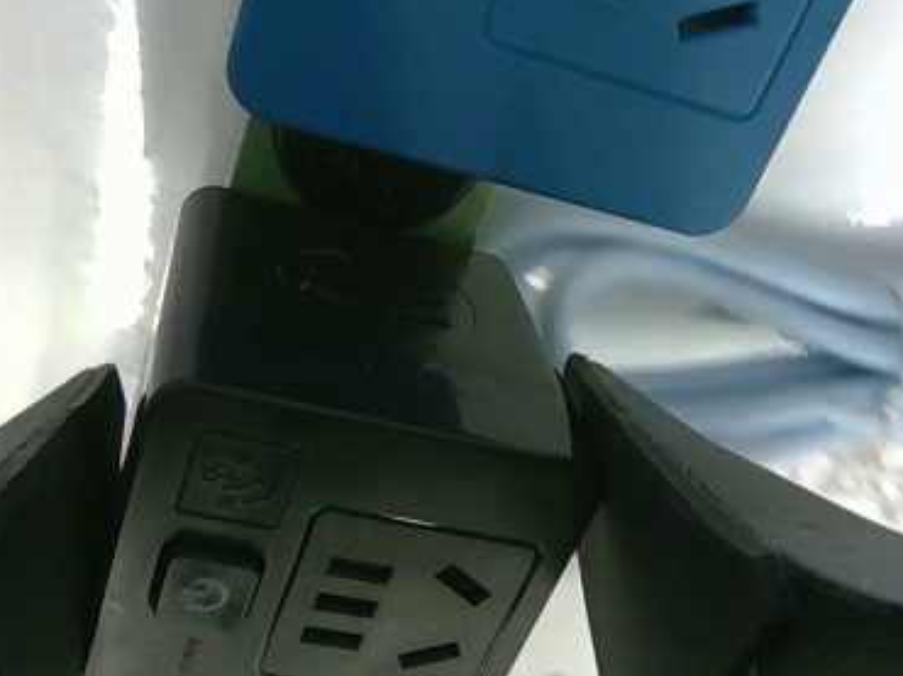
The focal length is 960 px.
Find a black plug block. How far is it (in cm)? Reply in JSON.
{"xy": [364, 499], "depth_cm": 11.8}
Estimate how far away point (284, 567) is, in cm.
12.1
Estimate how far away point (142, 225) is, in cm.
20.4
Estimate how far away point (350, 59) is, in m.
0.121
